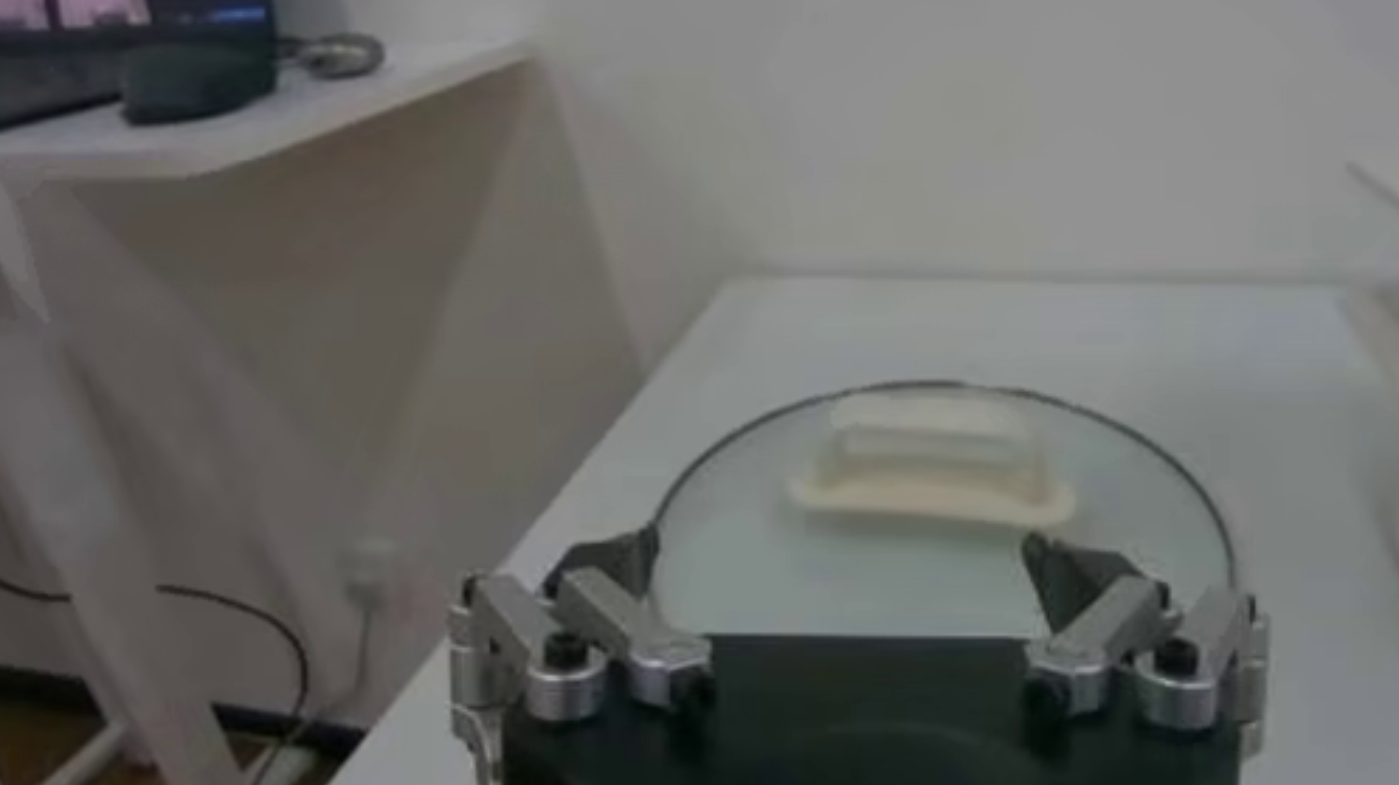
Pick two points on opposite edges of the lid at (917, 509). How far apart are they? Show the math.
Real size ≈ 28.1 cm
Edges: (666, 506), (1218, 514)
Size in the image = sqrt((1218 - 666)^2 + (514 - 506)^2) = 552 px
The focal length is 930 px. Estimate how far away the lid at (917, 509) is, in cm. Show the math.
Depth = focal length * real size / size in the image = 930 * 28.1 / 552 = 47.3 cm
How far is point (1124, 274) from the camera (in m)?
0.71
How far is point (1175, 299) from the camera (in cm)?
67.6
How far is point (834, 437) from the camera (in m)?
0.46
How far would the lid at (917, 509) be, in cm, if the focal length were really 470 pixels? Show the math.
Depth = focal length * real size / size in the image = 470 * 28.1 / 552 = 23.9 cm
